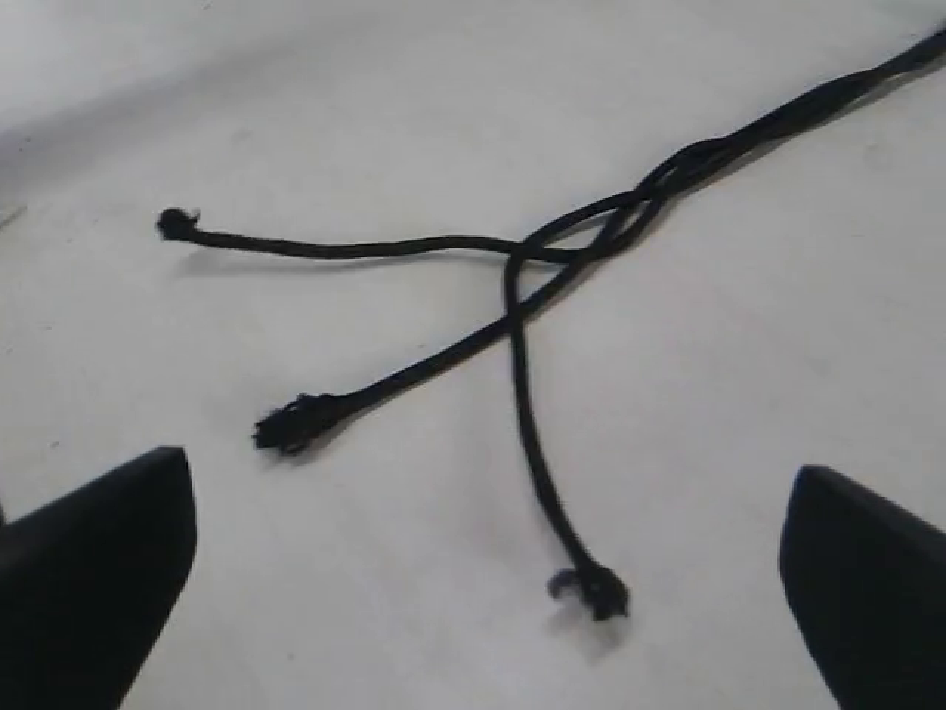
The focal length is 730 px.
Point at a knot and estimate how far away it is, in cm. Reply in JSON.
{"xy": [602, 592], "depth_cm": 23.6}
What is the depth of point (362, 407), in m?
0.295
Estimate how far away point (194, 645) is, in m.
0.238
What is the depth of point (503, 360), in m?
0.312
